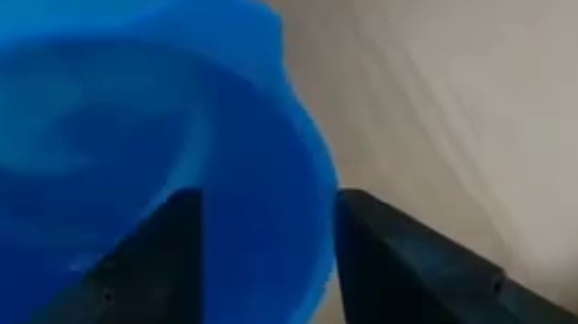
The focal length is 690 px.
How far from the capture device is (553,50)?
15.1cm

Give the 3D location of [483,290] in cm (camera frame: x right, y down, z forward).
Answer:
(2.0, 1.3, 7.6)

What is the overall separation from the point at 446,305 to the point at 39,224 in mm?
104

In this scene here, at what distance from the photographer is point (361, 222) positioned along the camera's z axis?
0.095 meters

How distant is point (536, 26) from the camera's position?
0.148 meters

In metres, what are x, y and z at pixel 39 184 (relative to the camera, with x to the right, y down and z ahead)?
(-0.055, 0.005, 0.147)

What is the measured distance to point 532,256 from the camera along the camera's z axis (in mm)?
181

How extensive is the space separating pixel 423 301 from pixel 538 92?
0.305 feet

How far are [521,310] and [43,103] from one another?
10.4cm

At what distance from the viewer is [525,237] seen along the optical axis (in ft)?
0.581

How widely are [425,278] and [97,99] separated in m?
0.088

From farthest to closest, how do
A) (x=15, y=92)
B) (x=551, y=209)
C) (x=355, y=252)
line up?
(x=551, y=209) → (x=15, y=92) → (x=355, y=252)

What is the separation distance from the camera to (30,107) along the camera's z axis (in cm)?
13.9

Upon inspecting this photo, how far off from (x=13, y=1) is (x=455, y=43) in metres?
0.090

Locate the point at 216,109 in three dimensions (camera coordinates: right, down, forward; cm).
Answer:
(-1.5, -1.1, 14.2)

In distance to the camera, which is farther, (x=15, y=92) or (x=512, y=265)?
(x=512, y=265)

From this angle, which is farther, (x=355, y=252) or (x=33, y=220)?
(x=33, y=220)

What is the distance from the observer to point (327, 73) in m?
0.149

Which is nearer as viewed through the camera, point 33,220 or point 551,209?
point 33,220

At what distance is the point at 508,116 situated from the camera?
6.24 inches

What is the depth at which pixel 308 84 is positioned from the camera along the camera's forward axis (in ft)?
0.495

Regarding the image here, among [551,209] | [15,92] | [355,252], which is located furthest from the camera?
[551,209]

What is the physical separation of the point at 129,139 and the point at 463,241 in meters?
0.086
